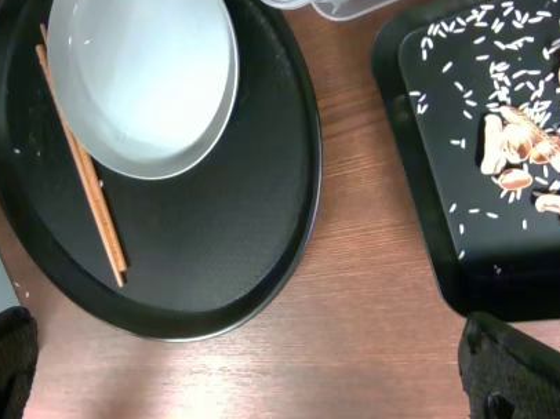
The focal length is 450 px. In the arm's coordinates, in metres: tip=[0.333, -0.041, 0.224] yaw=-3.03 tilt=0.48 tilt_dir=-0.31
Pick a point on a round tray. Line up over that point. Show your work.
Round tray: at (214, 225)
Where the gripper would land: (398, 150)
Offset right in the image ≈ -0.142 m
Offset up in the image ≈ -0.077 m
Image right, in the arm's axes = (cos(yaw), sin(yaw)) = (cos(-3.03), sin(-3.03)) = (-0.994, -0.111)
Image up, in the arm's axes = (-sin(yaw), cos(yaw)) = (0.111, -0.994)
Move = offset right * image right + offset up * image up = -0.142 * (-0.994, -0.111) + (-0.077) * (0.111, -0.994) = (0.133, 0.092) m
New position = tip + move = (0.333, -0.041) + (0.133, 0.092) = (0.466, 0.051) m
Length of the move = sqrt(0.133^2 + 0.092^2) = 0.162 m
Already lined up (within 0.02 m)? 0.162 >= 0.02, so no
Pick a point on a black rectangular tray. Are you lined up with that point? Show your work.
Black rectangular tray: at (527, 273)
Where the gripper would land: (398, 150)
Offset right in the image ≈ 0.084 m
Offset up in the image ≈ -0.071 m
Image right, in the arm's axes = (cos(yaw), sin(yaw)) = (cos(-3.03), sin(-3.03)) = (-0.994, -0.111)
Image up, in the arm's axes = (-sin(yaw), cos(yaw)) = (0.111, -0.994)
Move = offset right * image right + offset up * image up = 0.084 * (-0.994, -0.111) + (-0.071) * (0.111, -0.994) = (-0.091, 0.061) m
New position = tip + move = (0.333, -0.041) + (-0.091, 0.061) = (0.242, 0.020) m
Length of the move = sqrt((-0.091)^2 + 0.061^2) = 0.110 m
Lined up (within 0.02 m)? 0.110 >= 0.02, so no
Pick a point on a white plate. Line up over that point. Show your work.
White plate: at (144, 44)
Where the gripper would land: (398, 150)
Offset right in the image ≈ -0.204 m
Offset up in the image ≈ 0.070 m
Image right, in the arm's axes = (cos(yaw), sin(yaw)) = (cos(-3.03), sin(-3.03)) = (-0.994, -0.111)
Image up, in the arm's axes = (-sin(yaw), cos(yaw)) = (0.111, -0.994)
Move = offset right * image right + offset up * image up = -0.204 * (-0.994, -0.111) + 0.070 * (0.111, -0.994) = (0.211, -0.047) m
New position = tip + move = (0.333, -0.041) + (0.211, -0.047) = (0.544, -0.088) m
Length of the move = sqrt(0.211^2 + (-0.047)^2) = 0.216 m
Already lined up (within 0.02 m)? 0.216 >= 0.02, so no
